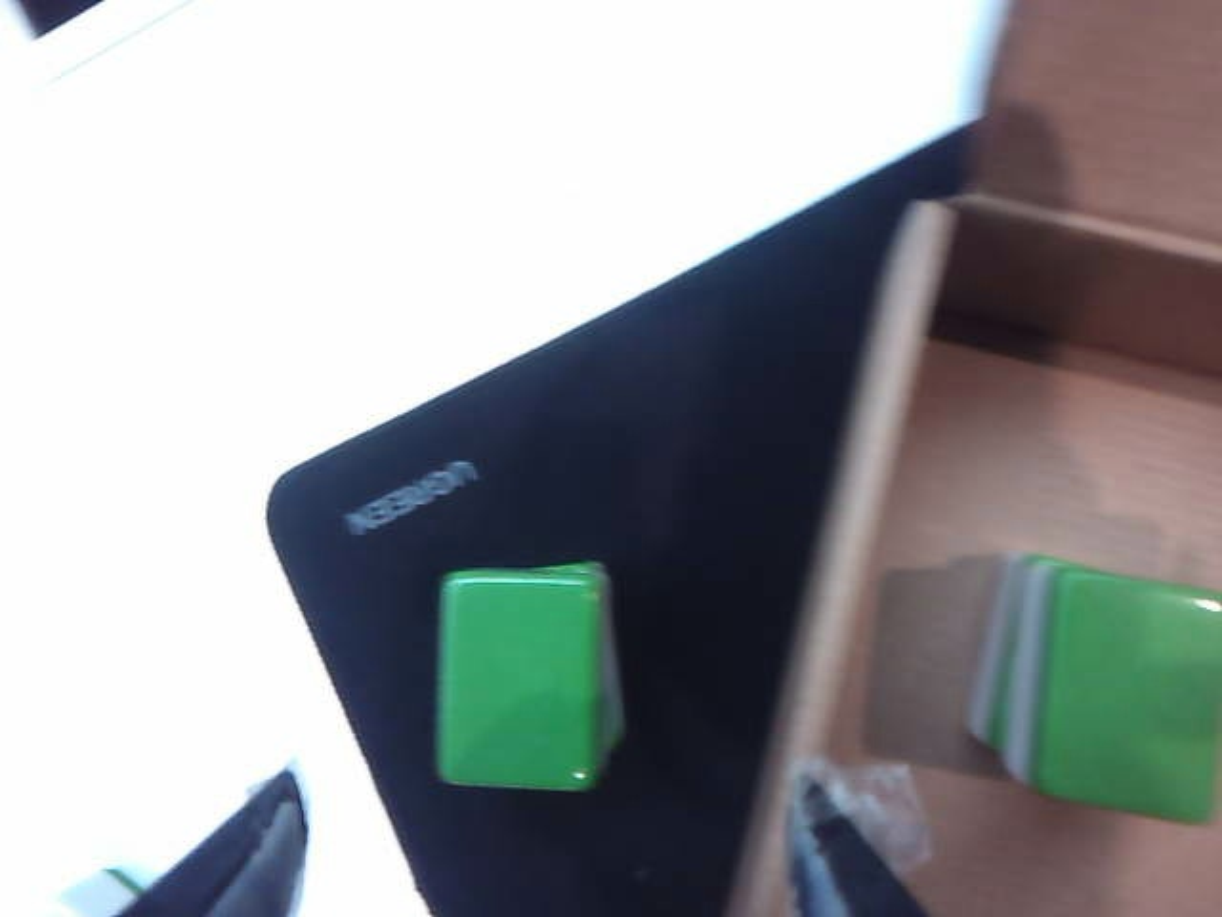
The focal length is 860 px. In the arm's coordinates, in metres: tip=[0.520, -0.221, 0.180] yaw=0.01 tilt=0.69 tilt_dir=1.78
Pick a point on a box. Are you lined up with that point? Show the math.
Box: at (1037, 411)
Where the gripper would land, going straight down: (667, 694)
Offset right in the image ~ 0.090 m
Offset up in the image ~ 0.072 m
Image right, in the arm's axes = (cos(yaw), sin(yaw)) = (cos(0.01), sin(0.01)) = (1.000, 0.010)
Image up, in the arm's axes = (-sin(yaw), cos(yaw)) = (-0.010, 1.000)
Move = offset right * image right + offset up * image up = 0.090 * (1.000, 0.010) + 0.072 * (-0.010, 1.000) = (0.089, 0.073) m
New position = tip + move = (0.520, -0.221) + (0.089, 0.073) = (0.609, -0.148) m
Length of the move = sqrt(0.089**2 + 0.073**2) = 0.115 m
Lined up (within 0.02 m)? 0.115 >= 0.02, so no
